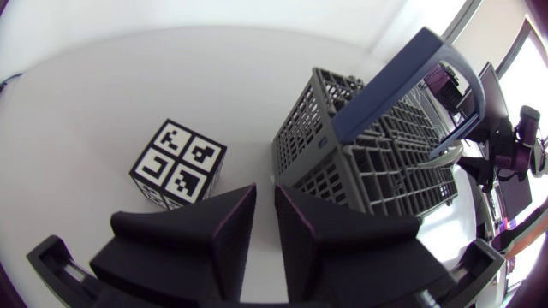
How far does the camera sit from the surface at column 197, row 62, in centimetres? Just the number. 30.1
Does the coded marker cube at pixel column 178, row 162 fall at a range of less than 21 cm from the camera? Yes
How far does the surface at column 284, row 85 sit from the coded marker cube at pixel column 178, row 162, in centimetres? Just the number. 25.1
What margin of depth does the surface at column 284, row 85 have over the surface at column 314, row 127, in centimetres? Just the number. 18.7
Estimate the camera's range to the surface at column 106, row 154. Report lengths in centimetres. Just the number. 16.6
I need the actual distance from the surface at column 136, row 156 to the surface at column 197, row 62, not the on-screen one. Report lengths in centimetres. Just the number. 19.5
